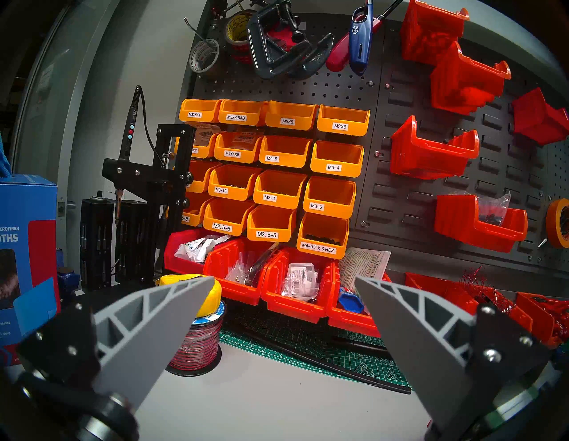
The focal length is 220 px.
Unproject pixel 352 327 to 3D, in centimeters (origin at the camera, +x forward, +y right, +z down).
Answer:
(30.3, 10.0, 15.5)

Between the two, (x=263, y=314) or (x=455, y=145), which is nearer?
(x=455, y=145)

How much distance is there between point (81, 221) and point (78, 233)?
68.1cm

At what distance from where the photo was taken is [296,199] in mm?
405

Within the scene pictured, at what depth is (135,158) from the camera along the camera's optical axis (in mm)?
716

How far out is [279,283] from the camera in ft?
1.21

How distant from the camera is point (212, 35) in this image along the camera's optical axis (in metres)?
0.50

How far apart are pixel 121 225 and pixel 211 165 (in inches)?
9.71

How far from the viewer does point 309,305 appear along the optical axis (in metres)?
0.31

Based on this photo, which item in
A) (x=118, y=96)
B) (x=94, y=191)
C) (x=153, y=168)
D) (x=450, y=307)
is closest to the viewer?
(x=450, y=307)

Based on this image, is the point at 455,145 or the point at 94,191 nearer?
the point at 455,145

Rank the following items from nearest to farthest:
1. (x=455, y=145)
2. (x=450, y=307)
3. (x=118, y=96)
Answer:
(x=450, y=307)
(x=455, y=145)
(x=118, y=96)

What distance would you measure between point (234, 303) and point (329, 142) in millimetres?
403

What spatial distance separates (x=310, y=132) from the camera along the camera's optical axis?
0.47m

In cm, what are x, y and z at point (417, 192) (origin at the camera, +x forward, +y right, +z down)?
(42.9, 27.9, -6.0)

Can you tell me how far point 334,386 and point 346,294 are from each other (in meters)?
0.14

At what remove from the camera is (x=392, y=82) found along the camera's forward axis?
0.42 m

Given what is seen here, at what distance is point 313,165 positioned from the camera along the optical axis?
0.39 metres

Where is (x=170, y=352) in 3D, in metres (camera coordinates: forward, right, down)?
(0.075, -0.044, 0.050)

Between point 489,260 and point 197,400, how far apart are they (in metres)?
0.61

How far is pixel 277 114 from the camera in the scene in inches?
15.84

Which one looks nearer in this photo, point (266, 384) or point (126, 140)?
point (266, 384)

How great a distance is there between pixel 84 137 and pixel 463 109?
1297mm
